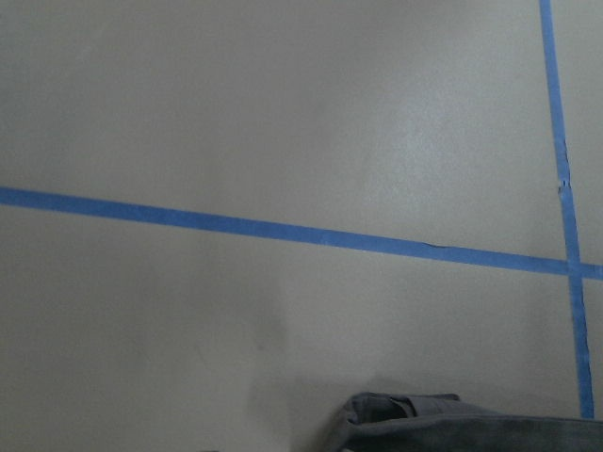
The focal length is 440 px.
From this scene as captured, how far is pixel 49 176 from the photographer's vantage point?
251mm

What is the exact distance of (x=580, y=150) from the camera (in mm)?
312

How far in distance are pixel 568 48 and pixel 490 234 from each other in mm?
175

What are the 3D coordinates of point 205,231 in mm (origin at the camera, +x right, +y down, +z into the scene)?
(-56, 2, 256)

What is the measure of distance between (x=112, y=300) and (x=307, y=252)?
0.366 ft

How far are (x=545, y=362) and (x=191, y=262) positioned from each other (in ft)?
0.720

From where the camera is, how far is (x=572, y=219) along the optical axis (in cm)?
29.6

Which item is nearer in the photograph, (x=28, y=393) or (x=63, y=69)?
(x=28, y=393)

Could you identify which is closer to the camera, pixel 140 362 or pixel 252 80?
pixel 140 362

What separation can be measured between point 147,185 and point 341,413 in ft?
0.559

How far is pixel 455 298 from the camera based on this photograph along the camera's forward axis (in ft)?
0.878

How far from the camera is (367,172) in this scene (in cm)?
28.2

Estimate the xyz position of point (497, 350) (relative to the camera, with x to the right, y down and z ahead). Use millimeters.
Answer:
(117, 73, 262)

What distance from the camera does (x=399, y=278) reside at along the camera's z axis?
266mm

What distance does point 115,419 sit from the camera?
8.75 inches

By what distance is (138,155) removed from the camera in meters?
0.262

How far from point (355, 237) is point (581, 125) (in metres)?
0.196

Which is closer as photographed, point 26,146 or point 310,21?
point 26,146

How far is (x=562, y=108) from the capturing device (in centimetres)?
32.1

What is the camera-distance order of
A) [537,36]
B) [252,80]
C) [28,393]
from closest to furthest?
[28,393], [252,80], [537,36]

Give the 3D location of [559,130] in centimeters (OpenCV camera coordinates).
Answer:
(18.5, -7.1, 31.5)

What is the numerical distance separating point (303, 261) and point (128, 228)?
10.2cm

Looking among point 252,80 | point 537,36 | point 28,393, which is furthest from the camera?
point 537,36
